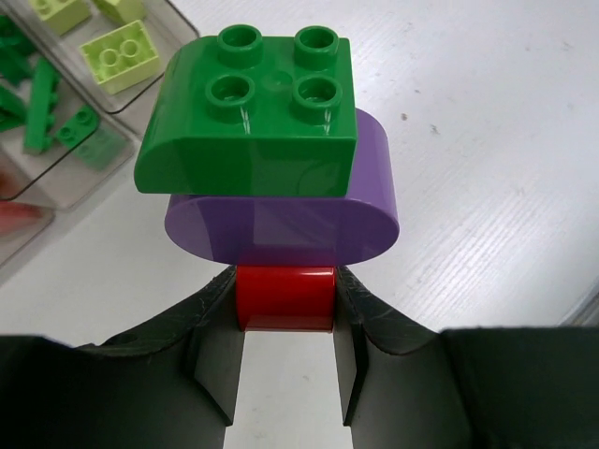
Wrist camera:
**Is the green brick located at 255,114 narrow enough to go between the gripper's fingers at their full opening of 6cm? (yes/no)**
yes

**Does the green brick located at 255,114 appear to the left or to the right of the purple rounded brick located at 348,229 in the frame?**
left

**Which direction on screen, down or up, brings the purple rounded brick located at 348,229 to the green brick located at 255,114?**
up

